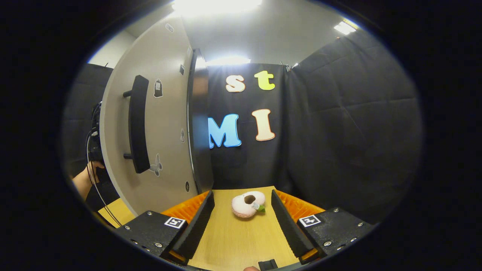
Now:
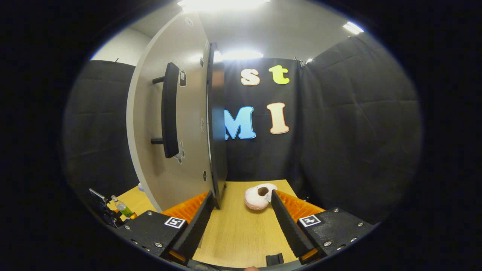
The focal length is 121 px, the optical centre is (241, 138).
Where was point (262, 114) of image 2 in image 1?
[247, 121]
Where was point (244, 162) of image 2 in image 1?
[230, 170]
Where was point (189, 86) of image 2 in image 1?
[166, 95]
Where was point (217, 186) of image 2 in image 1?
hidden
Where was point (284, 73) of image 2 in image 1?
[269, 79]
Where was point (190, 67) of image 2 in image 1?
[168, 76]
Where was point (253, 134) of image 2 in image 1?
[238, 142]
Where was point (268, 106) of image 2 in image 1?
[253, 113]
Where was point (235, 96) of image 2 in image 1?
[220, 104]
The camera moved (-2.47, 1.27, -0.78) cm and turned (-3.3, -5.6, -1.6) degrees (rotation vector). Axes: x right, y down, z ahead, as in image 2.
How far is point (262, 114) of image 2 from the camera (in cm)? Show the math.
In image 1: (247, 121)
Lens distortion: small
Corrected for the turn = (247, 121) rotated by (3.3, 5.6, 1.6) degrees = (260, 114)
Disparity in x = 260 - 262 = -2 px, too small to triangulate
Estimated depth ≈ 99.3 cm
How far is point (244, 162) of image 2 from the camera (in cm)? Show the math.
In image 1: (230, 170)
Lens distortion: too large to triangulate
Estimated depth ≈ 100.8 cm
